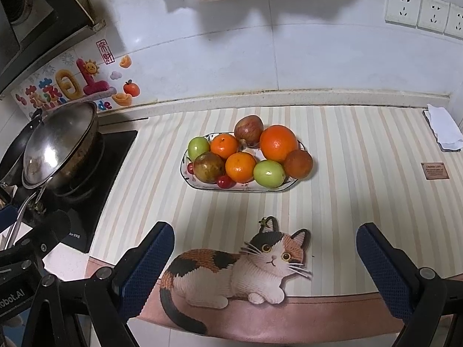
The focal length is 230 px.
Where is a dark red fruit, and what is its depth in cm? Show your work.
Location: (298, 164)
Opposite edges: (291, 177), (305, 151)
Size in the image = √((305 - 291)² + (177 - 151)²) = 30 px
True size ≈ 5.5 cm
Distance from the camera = focal length × true size / size in the image = 230 × 5.5 / 30 = 42.2 cm
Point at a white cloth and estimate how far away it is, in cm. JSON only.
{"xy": [444, 128], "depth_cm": 48.0}
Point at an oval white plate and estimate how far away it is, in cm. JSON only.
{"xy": [207, 186], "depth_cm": 46.7}
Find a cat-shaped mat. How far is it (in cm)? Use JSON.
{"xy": [236, 269], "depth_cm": 37.1}
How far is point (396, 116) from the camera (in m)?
0.56
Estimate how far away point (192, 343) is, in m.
0.84
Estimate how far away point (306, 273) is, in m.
0.35
